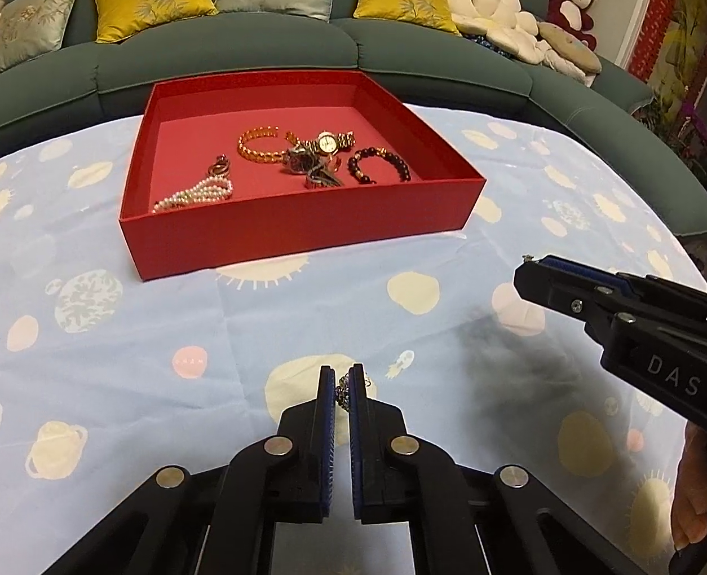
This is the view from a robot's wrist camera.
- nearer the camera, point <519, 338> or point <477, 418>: point <477, 418>
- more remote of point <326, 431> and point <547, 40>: point <547, 40>
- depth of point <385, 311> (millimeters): 204
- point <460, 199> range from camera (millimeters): 239
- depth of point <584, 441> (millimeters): 166
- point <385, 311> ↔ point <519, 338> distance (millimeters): 92
